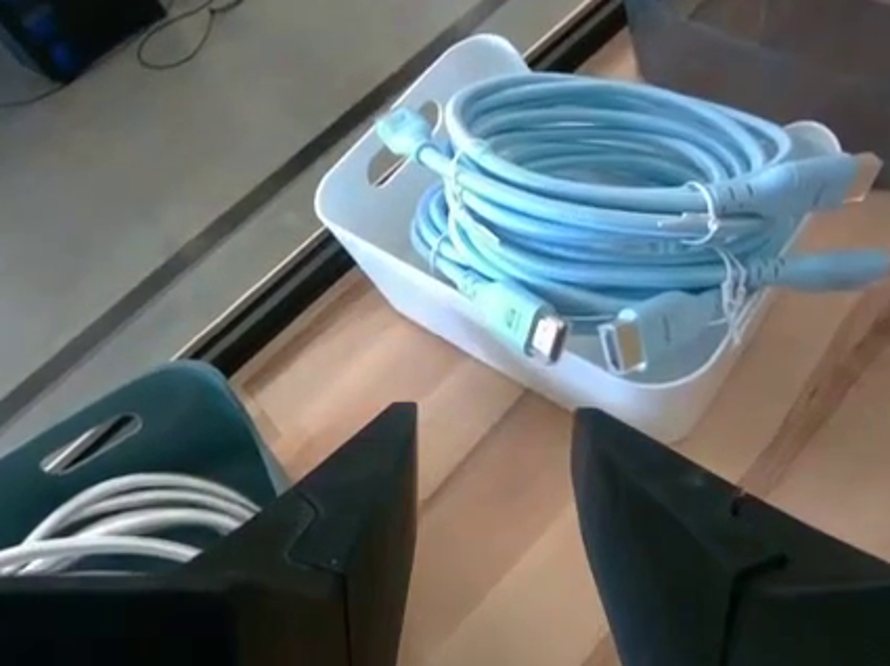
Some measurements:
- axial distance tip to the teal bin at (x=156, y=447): 17.6 centimeters.
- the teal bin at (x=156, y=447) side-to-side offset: Left by 13.9 centimeters.
